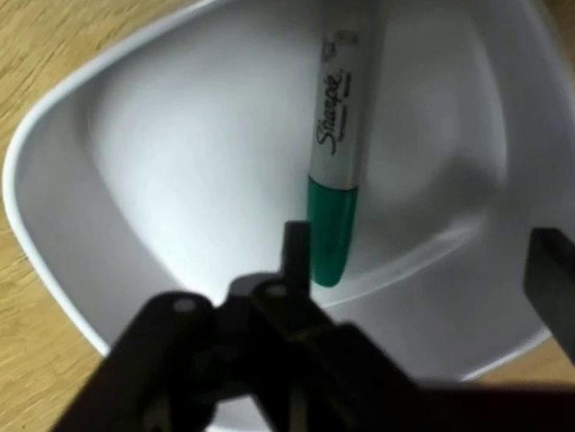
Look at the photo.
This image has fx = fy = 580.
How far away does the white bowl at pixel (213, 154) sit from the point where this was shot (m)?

~0.241 m.

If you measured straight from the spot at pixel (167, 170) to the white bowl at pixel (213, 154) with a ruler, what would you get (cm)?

~2.1 cm.

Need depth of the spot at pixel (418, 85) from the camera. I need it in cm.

~22.9 cm.

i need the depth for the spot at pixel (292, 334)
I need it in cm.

~10.1 cm.

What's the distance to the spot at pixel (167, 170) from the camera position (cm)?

~24.4 cm.

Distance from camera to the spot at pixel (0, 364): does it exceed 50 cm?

Nope.

